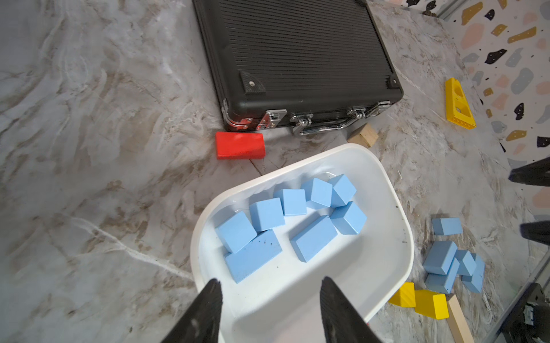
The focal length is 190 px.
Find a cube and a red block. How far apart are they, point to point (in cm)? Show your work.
Cube: at (348, 218), depth ≈ 25.4 cm
Red block: at (237, 145), depth ≈ 23.6 cm
Difference across the image ≈ 16.7 cm
Depth difference = 25.4 − 23.6 = 1.8 cm
Total distance = √(difference across the image² + depth difference²) = √(16.7² + 1.8²) = 16.8 cm
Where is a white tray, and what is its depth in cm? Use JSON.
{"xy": [270, 310], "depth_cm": 21.8}
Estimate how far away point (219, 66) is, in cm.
21.5
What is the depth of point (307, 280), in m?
0.243
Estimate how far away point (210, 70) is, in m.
0.262
